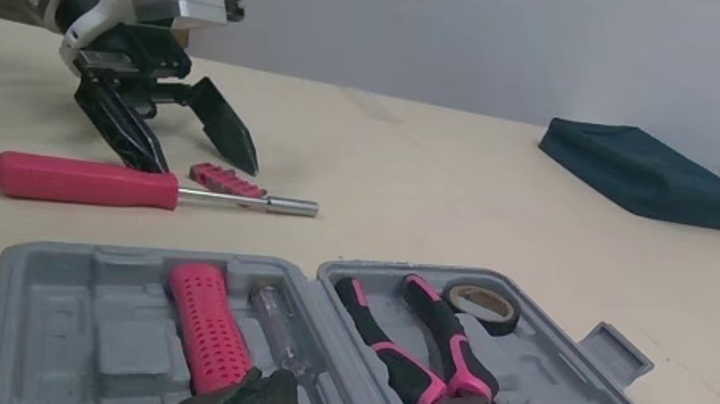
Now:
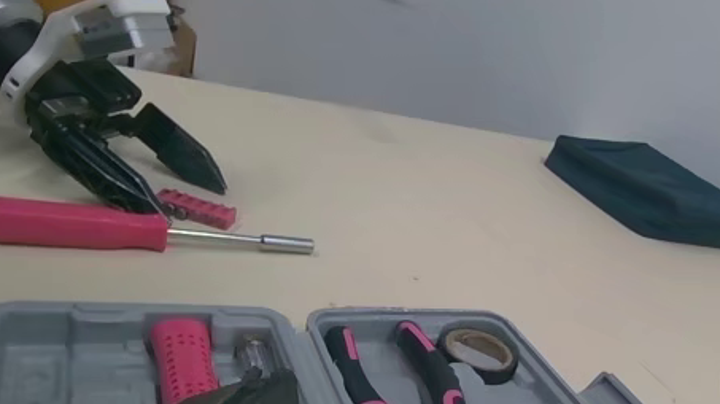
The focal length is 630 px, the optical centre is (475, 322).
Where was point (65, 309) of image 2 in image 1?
[89, 251]
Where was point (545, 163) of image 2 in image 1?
[540, 145]
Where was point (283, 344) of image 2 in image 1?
[296, 289]
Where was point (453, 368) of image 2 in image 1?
[458, 317]
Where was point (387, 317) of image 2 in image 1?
[393, 271]
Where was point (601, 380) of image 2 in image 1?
[600, 330]
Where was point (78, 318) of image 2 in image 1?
[101, 260]
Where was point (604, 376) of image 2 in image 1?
[603, 326]
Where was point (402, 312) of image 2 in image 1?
[408, 267]
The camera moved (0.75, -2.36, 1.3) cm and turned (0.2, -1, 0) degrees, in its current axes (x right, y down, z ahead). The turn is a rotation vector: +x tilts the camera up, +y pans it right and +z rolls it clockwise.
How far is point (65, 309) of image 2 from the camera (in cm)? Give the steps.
Match in image 1: (89, 251)
Lens distortion: small
Without the rotation = (89, 251) rotated by (-0.2, 1, 0) degrees = (104, 254)
Shift in y = 254 − 309 = -55 px
Pixels from centre = 254 − 322 = -68 px
Depth = (focal length × move down − pixels from centre × move ahead) / shift = (630 × (-2.36) − (-68) × 1.3) / (-55) = (-1486.8 − (-88.4)) / (-55) = -1398.4 / (-55) = 25.4 cm
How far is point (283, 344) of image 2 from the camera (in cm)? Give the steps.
Match in image 1: (296, 289)
Lens distortion: small
Without the rotation = (296, 289) rotated by (-0.2, 1, 0) degrees = (308, 291)
Shift in y = 291 − 344 = -53 px
Pixels from centre = 291 − 322 = -31 px
Depth = (focal length × move down − pixels from centre × move ahead) / shift = (630 × (-2.36) − (-31) × 1.3) / (-53) = (-1486.8 − (-40.3)) / (-53) = -1446.5 / (-53) = 27.3 cm
